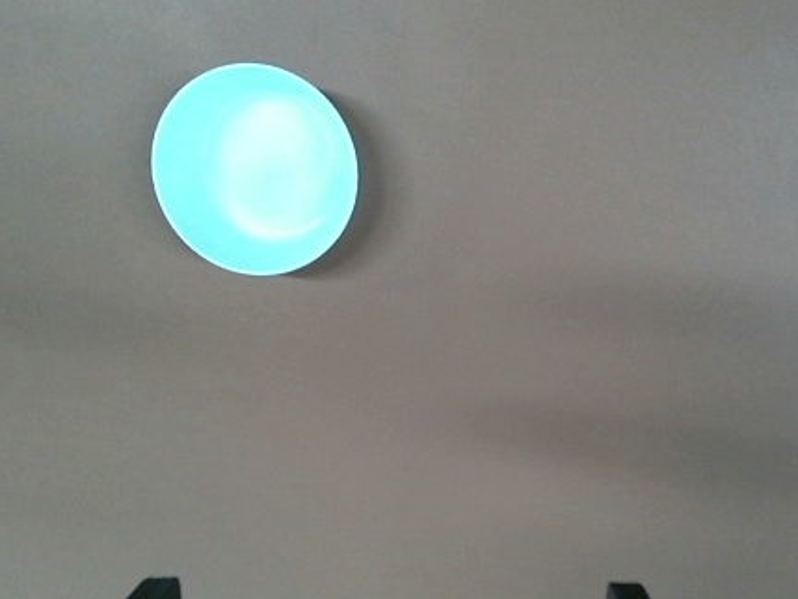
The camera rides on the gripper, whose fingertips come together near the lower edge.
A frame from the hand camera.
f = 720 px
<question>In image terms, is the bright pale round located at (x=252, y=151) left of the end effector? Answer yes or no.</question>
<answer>yes</answer>
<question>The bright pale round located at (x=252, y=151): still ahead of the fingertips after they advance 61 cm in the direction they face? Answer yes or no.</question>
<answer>no</answer>
